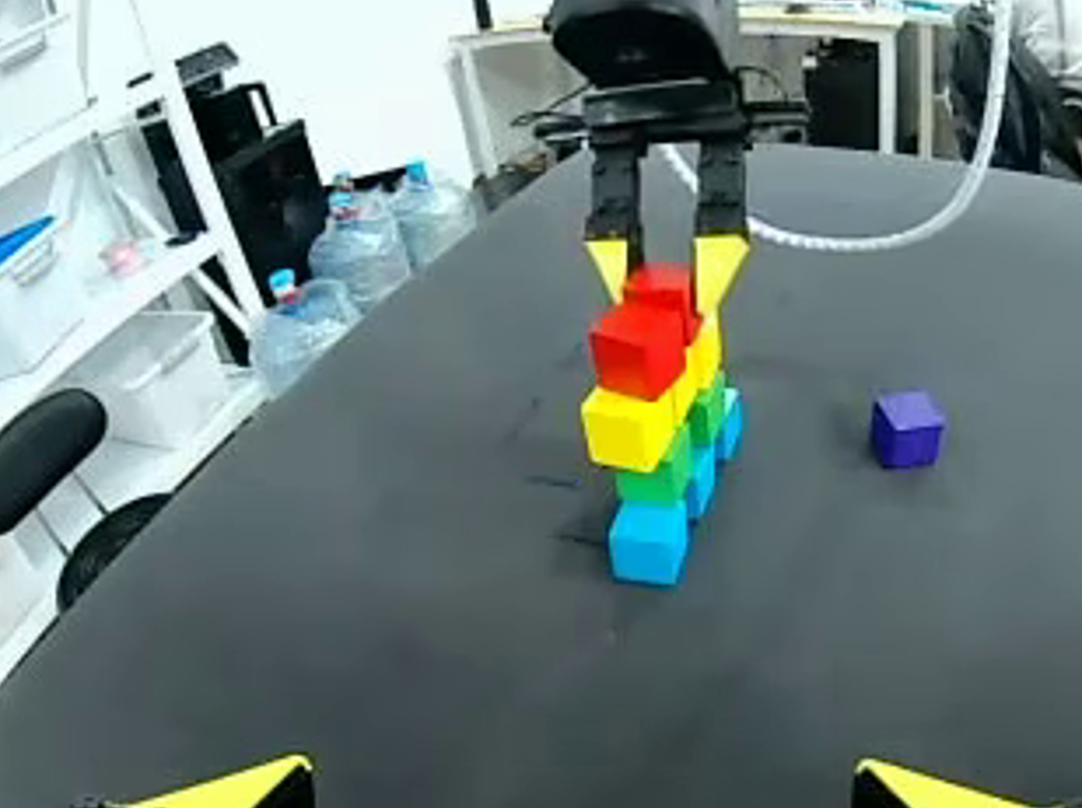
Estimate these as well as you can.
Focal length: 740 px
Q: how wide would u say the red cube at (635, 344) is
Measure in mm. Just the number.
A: 40
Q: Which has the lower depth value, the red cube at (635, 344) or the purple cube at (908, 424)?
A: red cube
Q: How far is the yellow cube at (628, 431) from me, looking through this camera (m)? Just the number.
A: 0.314
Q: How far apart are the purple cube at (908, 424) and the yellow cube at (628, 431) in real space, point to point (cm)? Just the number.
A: 16.5
